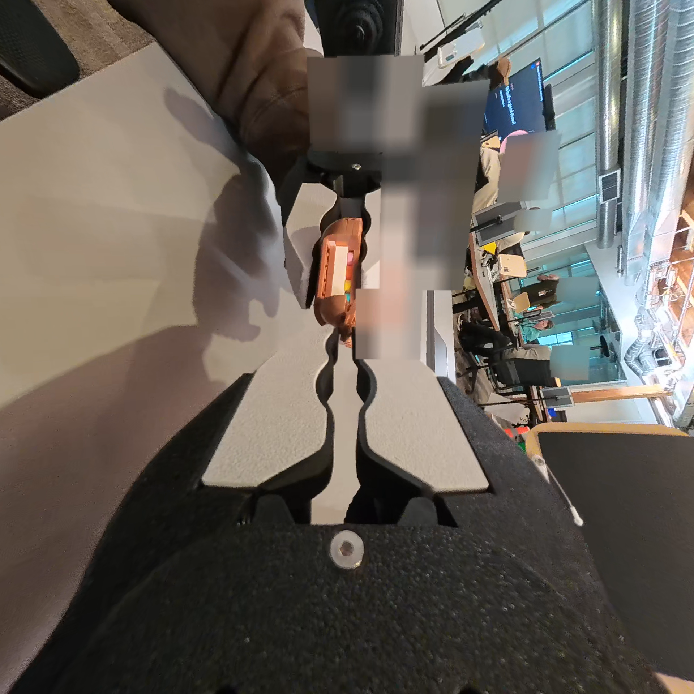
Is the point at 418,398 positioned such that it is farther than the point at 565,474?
No

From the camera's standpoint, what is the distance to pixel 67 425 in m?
0.15

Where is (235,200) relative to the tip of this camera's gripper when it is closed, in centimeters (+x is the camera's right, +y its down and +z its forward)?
(-10.5, -13.0, 13.1)

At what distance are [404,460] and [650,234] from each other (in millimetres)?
6779

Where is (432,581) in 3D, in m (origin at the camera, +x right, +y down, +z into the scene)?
(0.014, 0.037, 0.047)

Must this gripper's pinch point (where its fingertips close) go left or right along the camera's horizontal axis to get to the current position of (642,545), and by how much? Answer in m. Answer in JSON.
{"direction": "right", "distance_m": 0.411}

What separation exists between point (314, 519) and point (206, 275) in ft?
0.77

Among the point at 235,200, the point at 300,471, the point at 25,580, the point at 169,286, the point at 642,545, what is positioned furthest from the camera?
the point at 642,545

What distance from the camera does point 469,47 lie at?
62.49 inches

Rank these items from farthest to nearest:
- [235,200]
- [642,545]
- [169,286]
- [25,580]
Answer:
1. [642,545]
2. [235,200]
3. [169,286]
4. [25,580]

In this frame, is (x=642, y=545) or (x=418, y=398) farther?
(x=642, y=545)

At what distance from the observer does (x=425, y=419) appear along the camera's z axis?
0.263ft

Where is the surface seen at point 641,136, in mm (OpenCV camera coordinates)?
(4107, -2933, 4057)

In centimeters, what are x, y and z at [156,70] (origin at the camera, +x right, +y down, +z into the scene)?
(-15.3, -22.3, 23.5)

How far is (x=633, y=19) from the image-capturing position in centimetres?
340.9

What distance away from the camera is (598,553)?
0.41m

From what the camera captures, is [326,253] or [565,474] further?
[565,474]

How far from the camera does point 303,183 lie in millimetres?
192

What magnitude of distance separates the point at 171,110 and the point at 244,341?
0.648ft

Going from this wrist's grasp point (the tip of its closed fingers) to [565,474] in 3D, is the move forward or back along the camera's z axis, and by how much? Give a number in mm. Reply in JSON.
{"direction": "forward", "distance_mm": 329}

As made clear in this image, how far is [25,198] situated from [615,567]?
0.71m

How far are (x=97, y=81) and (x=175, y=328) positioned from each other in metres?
0.17

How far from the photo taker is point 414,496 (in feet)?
0.21

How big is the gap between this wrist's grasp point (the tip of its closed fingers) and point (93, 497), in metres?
0.16

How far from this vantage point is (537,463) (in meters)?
0.48

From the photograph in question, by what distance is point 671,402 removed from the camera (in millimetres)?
4852

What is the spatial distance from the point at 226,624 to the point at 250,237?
29.0 centimetres
